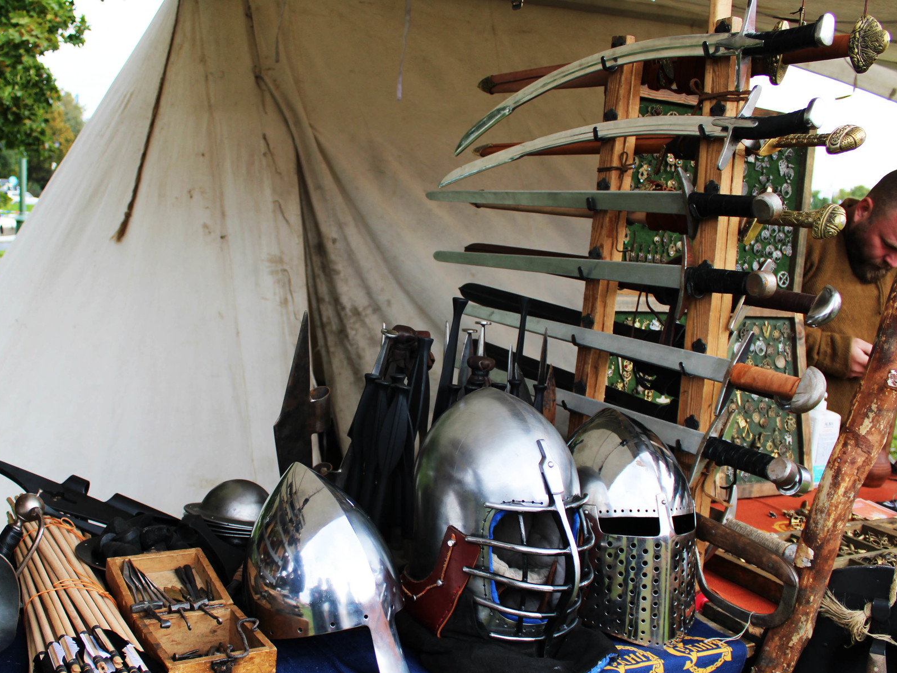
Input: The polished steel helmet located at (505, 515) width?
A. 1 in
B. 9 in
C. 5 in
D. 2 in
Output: B.
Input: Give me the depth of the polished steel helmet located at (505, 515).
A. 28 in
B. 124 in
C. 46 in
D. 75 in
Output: C.
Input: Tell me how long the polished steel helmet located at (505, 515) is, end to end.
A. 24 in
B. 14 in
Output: B.
